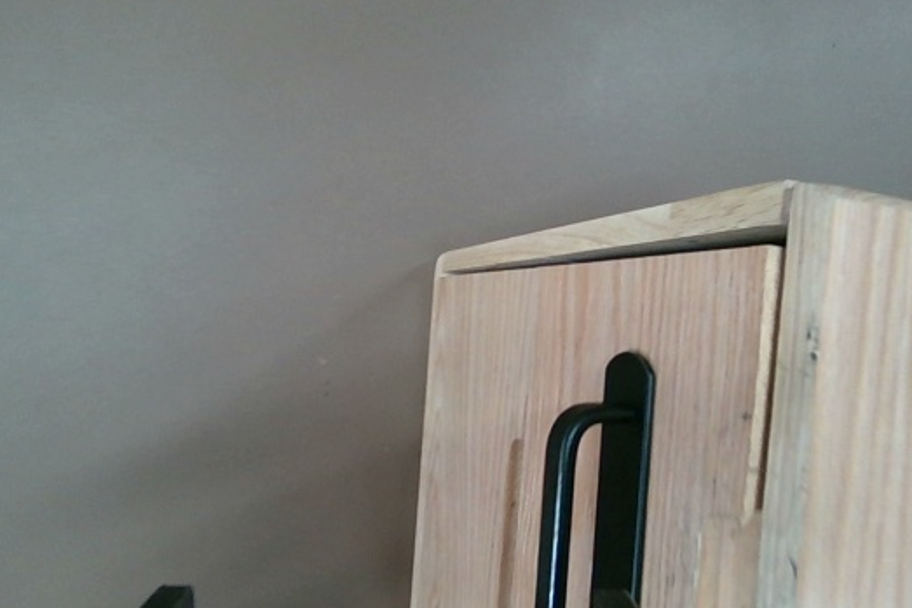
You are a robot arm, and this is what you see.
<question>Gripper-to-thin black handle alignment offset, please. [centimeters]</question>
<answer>8.1 cm to the right, then 2.8 cm up</answer>
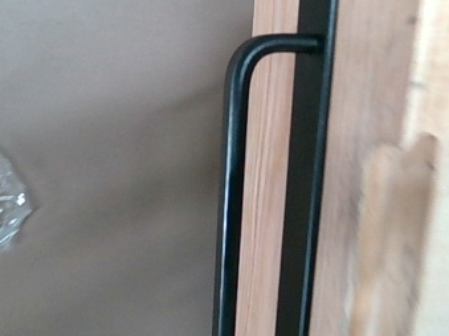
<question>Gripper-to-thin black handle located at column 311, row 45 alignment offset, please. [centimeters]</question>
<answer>5.2 cm to the right, then 8.8 cm up</answer>
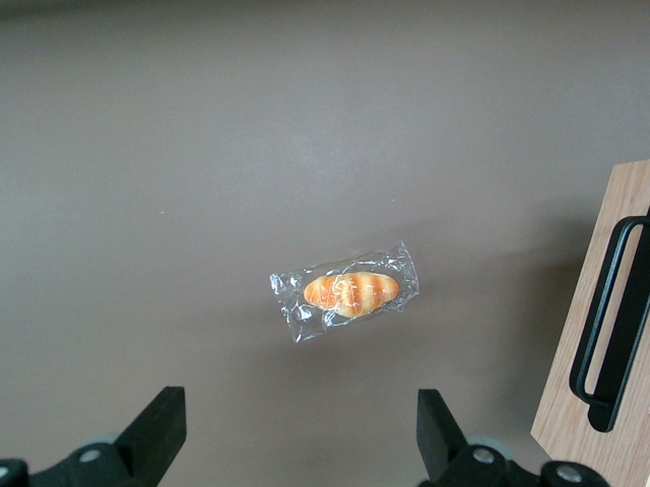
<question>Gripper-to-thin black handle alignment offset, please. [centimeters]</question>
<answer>24.8 cm to the right, then 10.2 cm down</answer>
